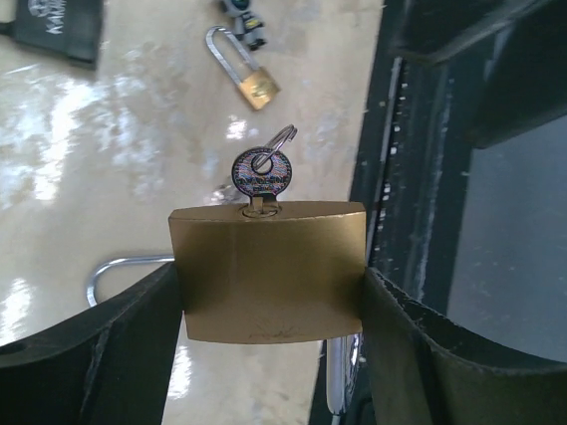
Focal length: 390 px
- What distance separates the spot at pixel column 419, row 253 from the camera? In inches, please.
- The spot at pixel column 419, row 253 sits about 16.1 in away.
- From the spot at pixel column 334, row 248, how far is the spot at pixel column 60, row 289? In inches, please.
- Roughly 9.1 in in a straight line.
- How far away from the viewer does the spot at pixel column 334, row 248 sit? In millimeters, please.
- 129 mm, roughly.
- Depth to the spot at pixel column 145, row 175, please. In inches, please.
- Roughly 11.8 in.
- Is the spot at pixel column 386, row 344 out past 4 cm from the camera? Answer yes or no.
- Yes.
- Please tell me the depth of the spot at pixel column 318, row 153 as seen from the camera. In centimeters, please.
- 36.4 cm, roughly.
